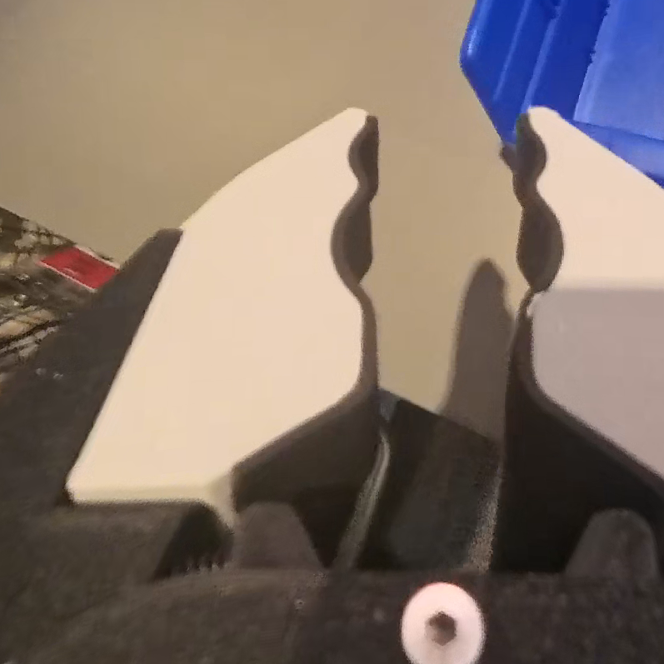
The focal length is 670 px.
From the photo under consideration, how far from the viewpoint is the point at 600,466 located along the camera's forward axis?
0.067 m

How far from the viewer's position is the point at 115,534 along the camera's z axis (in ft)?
0.226

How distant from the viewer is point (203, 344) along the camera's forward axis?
82 millimetres

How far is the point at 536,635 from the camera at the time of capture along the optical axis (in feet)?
0.177

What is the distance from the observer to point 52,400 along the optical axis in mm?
80

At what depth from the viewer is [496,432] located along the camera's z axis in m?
0.300
